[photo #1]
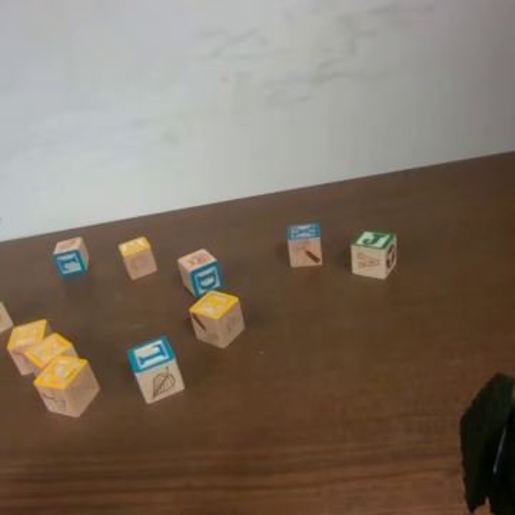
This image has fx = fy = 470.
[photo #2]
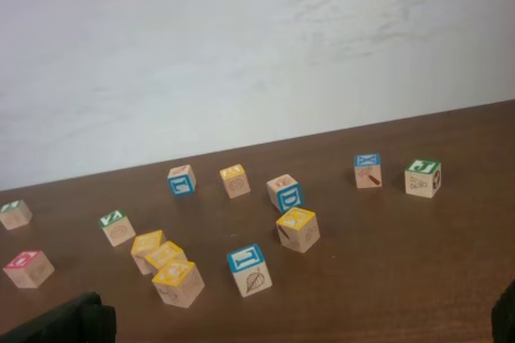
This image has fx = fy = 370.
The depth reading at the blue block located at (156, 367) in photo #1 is 33cm.
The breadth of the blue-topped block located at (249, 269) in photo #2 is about 3cm.
